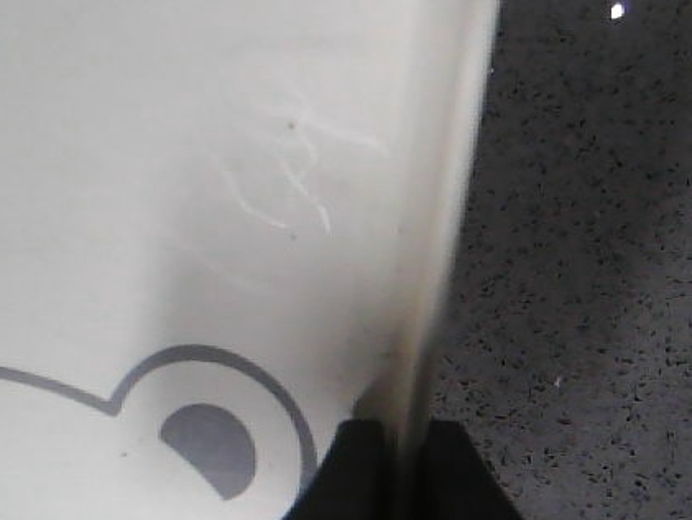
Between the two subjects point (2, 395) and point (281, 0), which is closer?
point (281, 0)

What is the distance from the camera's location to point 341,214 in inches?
4.99

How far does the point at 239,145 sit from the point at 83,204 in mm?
30

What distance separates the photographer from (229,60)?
4.90 inches

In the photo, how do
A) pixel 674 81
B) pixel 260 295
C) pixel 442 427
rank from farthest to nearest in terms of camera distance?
pixel 674 81 → pixel 260 295 → pixel 442 427

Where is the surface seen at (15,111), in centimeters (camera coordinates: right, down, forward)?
(-5.3, -2.4, 13.8)

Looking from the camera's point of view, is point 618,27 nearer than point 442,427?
No

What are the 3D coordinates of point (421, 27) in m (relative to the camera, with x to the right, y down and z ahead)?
(0.011, -0.034, 0.118)

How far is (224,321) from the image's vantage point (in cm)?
13.7

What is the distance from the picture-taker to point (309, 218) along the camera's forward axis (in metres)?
0.129

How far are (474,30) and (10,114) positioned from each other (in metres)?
0.076

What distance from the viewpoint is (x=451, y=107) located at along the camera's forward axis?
0.405 feet

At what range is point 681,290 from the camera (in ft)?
0.918

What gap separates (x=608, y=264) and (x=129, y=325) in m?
0.196

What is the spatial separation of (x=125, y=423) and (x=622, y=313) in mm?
196

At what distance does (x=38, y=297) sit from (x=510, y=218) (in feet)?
0.614

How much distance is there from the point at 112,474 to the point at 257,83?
0.071 metres

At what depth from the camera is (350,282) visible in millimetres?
129

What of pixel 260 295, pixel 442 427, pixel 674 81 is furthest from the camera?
pixel 674 81

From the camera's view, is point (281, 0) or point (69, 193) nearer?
point (281, 0)

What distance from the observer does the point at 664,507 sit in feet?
0.889

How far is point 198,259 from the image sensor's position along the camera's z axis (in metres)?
0.138

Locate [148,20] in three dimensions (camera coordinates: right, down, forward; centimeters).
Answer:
(-2.9, -3.6, 12.5)
